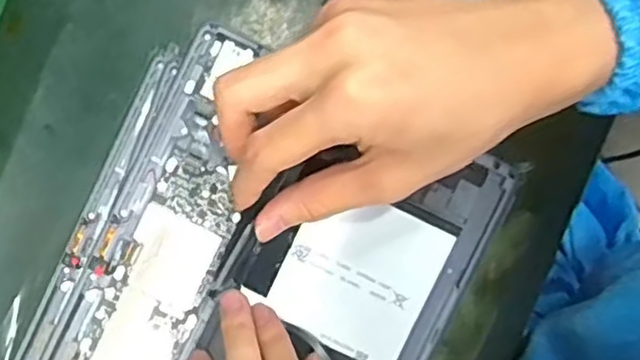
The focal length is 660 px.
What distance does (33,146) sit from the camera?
406mm

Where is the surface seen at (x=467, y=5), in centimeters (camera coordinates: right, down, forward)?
(5.4, -6.6, 29.3)

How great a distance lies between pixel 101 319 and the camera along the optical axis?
298 mm

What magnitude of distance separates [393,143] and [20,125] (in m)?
0.26

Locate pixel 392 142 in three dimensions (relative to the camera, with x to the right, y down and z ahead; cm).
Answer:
(2.5, -1.3, 26.8)

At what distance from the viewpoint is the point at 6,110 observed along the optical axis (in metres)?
0.41

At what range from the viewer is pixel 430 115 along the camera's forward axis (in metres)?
0.26

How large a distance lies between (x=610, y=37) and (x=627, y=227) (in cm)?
28.2

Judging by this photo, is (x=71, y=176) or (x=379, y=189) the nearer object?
(x=379, y=189)

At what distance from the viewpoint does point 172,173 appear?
31.4 centimetres

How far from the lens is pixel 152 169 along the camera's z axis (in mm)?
313

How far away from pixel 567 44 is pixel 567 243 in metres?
0.28

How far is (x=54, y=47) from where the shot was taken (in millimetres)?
415

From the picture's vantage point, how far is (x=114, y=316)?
0.30 metres

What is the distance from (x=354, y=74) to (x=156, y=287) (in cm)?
13.6

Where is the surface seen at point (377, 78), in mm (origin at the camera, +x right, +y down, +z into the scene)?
(18, -34, 252)

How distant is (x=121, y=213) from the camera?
0.31 meters

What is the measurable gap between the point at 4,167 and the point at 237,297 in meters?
0.20

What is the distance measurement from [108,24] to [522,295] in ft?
1.09
